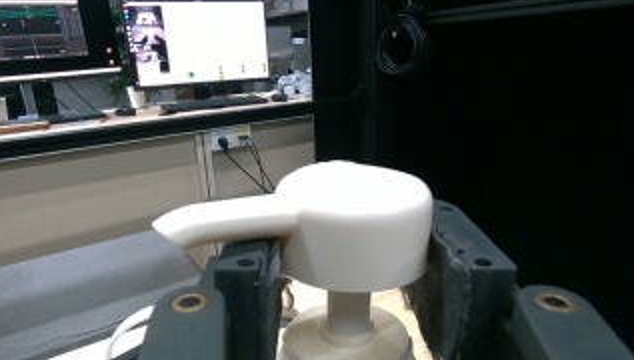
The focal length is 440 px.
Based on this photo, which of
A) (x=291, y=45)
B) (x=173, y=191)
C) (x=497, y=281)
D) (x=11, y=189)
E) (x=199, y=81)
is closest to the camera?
(x=497, y=281)

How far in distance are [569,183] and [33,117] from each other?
1.892m

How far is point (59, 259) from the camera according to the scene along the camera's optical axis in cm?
221.7

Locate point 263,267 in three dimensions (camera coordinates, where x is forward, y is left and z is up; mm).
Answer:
(80, 10, -16)

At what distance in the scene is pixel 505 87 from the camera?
3.864ft

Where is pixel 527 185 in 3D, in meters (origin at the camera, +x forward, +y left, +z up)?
(1.185, -0.570, -0.014)

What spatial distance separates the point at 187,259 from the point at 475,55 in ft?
5.309

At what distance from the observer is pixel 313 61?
1.411 meters

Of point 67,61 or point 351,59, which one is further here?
point 67,61

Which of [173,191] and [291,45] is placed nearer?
[173,191]

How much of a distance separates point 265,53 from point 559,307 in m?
2.024

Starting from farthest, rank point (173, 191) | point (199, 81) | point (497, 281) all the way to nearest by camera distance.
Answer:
point (199, 81)
point (173, 191)
point (497, 281)

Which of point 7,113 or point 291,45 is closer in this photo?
point 7,113

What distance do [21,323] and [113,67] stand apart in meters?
1.090

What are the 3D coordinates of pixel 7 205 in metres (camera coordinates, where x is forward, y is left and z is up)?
(1.410, 1.026, -0.083)

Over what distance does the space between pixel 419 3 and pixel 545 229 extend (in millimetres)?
731

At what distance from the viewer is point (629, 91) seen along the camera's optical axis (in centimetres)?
96.4

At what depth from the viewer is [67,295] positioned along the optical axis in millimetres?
1869

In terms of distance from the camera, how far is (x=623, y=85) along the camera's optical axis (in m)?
0.970

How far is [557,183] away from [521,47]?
1.179 ft

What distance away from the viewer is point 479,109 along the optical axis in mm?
1247

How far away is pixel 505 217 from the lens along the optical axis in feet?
4.104

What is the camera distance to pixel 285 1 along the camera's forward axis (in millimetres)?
5898
